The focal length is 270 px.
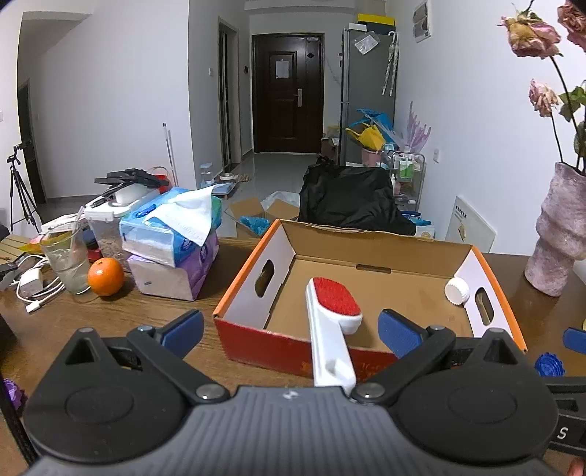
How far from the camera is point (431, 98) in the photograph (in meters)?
1.482

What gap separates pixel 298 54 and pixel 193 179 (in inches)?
108.68

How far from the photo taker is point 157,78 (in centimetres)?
200.7

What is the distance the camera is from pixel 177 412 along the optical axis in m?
0.049

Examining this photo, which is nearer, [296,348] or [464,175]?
[296,348]

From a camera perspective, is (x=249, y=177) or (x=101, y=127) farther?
(x=249, y=177)

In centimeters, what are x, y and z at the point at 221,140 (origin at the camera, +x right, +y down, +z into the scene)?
(-87.6, -129.7, 318.7)

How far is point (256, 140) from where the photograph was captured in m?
4.355

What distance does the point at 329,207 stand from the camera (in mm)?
1395

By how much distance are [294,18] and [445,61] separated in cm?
329.3

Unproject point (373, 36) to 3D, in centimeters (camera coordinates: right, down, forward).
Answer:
(80.4, -204.3, 202.4)

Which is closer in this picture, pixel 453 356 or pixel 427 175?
pixel 453 356

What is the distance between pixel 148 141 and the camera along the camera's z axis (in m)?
2.322

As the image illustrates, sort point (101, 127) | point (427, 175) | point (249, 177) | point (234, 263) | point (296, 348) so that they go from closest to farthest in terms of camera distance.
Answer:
point (296, 348) < point (234, 263) < point (427, 175) < point (101, 127) < point (249, 177)

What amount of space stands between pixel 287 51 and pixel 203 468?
4.655 m

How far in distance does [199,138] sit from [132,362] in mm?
2791

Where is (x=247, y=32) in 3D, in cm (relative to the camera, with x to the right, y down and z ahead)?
(-70.1, -338.6, 336.4)

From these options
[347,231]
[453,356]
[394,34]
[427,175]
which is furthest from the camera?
[394,34]

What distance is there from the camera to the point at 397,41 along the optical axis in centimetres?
200.2

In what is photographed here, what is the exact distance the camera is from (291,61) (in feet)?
11.877

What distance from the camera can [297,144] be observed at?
14.239 feet

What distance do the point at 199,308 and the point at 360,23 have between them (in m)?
3.078

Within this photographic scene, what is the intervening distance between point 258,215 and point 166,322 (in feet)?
4.992
